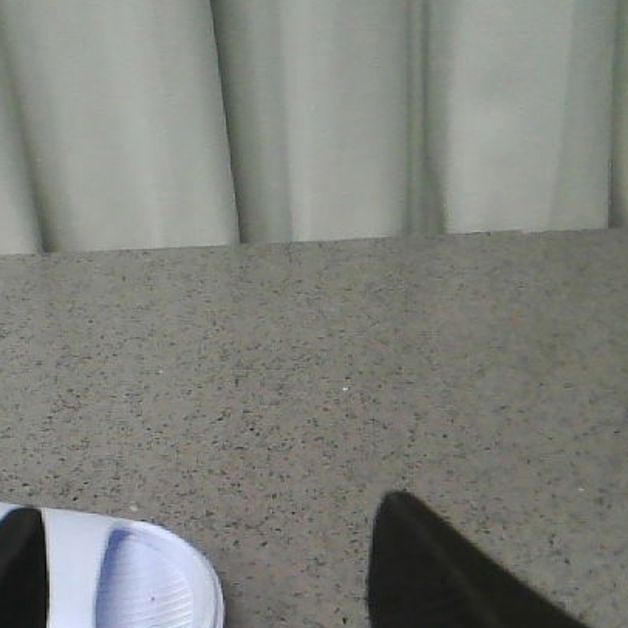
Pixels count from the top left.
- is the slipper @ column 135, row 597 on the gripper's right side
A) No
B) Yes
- A) No
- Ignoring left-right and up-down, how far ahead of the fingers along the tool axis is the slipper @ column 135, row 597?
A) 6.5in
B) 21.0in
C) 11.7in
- A) 6.5in
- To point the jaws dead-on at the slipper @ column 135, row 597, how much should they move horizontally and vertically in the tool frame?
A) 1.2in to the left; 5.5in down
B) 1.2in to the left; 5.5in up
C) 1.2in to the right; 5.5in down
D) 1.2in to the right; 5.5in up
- A) 1.2in to the left; 5.5in down
